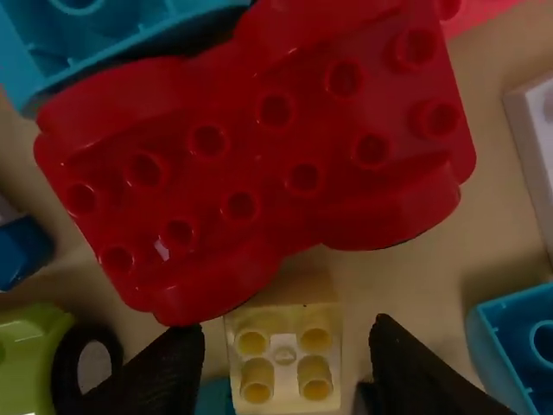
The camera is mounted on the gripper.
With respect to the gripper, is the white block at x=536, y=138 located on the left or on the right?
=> right
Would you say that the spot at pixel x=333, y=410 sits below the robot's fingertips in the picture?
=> yes
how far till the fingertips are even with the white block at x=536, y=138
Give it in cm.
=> about 2.2 cm
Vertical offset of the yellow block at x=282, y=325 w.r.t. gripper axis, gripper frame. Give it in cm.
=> up by 0.5 cm
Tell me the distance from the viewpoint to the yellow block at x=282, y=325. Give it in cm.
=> about 9.0 cm
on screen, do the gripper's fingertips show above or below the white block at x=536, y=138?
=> below
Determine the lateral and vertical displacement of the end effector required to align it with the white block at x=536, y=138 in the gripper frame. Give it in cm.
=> right by 7.0 cm, up by 5.0 cm
